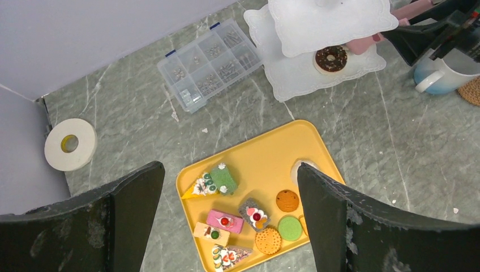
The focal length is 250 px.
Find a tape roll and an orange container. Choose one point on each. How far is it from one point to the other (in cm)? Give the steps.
Tape roll: pixel (71, 144), depth ≈ 55.1 cm
Orange container: pixel (260, 160), depth ≈ 50.3 cm
Difference across the image ≈ 42.8 cm
Depth difference = 55.1 - 50.3 = 4.8 cm
Total distance = √(difference across the image² + depth difference²) = √(42.8² + 4.8²) = 43.1 cm
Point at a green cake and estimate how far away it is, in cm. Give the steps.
Pixel: (222, 178)
Edges: (215, 166), (231, 194)
Apparent size = √((231 - 215)² + (194 - 166)²) = 32 px
Physical size ≈ 5.9 cm
Depth = focal length × physical size / apparent size = 250 × 5.9 / 32 = 46.1 cm
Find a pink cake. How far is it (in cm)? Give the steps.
Pixel: (221, 219)
Edges: (207, 215), (242, 226)
Apparent size = √((242 - 207)² + (226 - 215)²) = 37 px
Physical size ≈ 6.7 cm
Depth = focal length × physical size / apparent size = 250 × 6.7 / 37 = 45.3 cm
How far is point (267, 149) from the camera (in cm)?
50.7
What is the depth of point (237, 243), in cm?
46.5
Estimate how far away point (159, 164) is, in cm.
14.5
